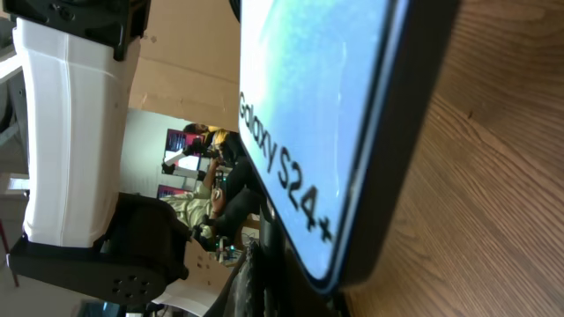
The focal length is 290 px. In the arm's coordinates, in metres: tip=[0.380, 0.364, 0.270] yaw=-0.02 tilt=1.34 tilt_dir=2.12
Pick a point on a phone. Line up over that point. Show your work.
Phone: pixel (341, 57)
Spot straight below the gripper: right of the picture
Error right in the picture ≈ 0.071 m (as if seen from straight overhead; perspective puts the point's pixel left of the landing spot)
Error up in the picture ≈ 0.012 m
Picture right, in the arm's axes = (cos(yaw), sin(yaw)) = (cos(-0.02), sin(-0.02)) = (1.000, -0.020)
Picture up, in the arm's axes = (-sin(yaw), cos(yaw)) = (0.020, 1.000)
Move = error right · picture right + error up · picture up = 0.071 · (1.000, -0.020) + 0.012 · (0.020, 1.000) = (0.071, 0.011) m
New position = tip + move = (0.380, 0.364) + (0.071, 0.011) = (0.451, 0.375) m
Length of the move = √(0.071² + 0.011²) = 0.072 m
Lined up to begin with (within 0.02 m)? 0.072 ≥ 0.02, so no
